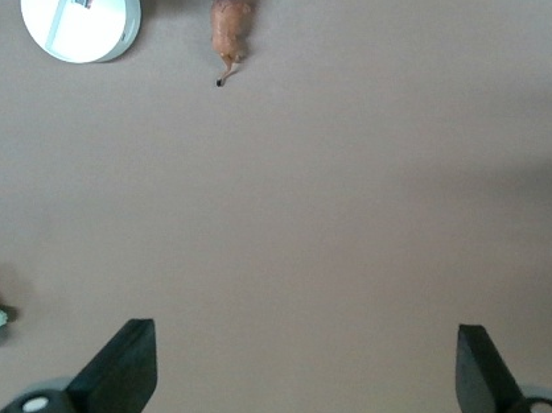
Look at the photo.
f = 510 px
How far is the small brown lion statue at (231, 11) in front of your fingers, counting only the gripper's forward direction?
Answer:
14.7 inches
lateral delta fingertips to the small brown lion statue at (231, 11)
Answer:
Left: 3.9 inches
